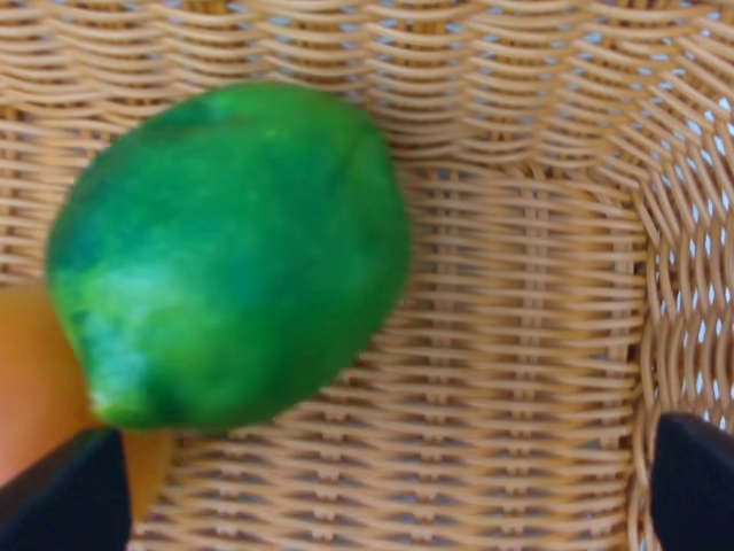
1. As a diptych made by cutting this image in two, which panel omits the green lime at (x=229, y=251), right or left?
Right.
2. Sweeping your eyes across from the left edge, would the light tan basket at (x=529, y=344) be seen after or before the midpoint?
After.
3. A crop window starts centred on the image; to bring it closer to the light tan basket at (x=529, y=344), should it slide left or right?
Right.
